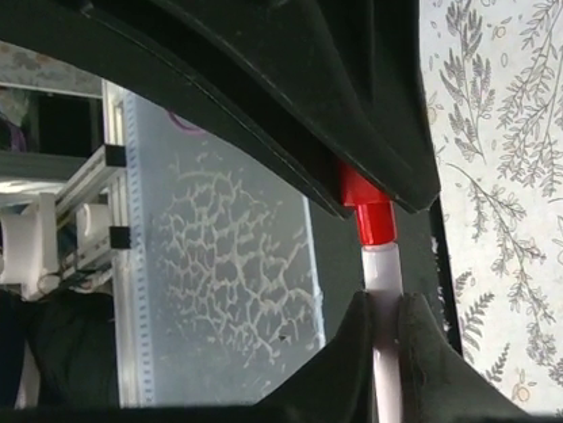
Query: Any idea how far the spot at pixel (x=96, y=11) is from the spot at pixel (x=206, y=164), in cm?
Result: I get 53.2 cm.
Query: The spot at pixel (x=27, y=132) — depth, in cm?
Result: About 282.2 cm from the camera.
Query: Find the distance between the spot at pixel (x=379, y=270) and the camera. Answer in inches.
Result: 5.3 in, roughly.
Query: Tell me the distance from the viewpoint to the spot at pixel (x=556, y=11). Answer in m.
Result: The spot at pixel (x=556, y=11) sits about 0.285 m away.
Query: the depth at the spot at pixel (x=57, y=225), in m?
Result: It's roughly 1.000 m from the lens.
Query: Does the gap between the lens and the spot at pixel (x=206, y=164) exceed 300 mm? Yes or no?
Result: Yes
